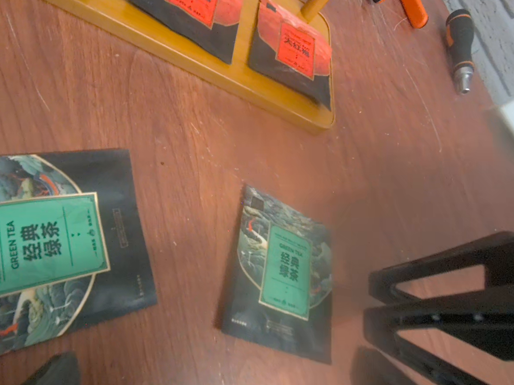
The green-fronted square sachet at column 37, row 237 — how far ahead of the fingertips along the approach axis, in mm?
49 millimetres
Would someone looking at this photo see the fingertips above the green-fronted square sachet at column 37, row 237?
no
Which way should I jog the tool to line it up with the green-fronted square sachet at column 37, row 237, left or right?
left
